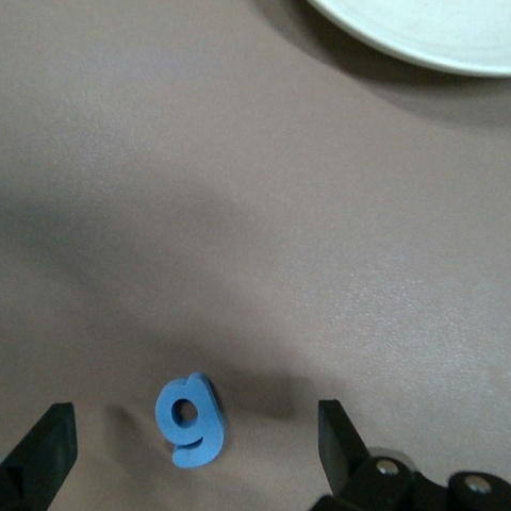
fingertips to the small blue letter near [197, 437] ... 0.01 m
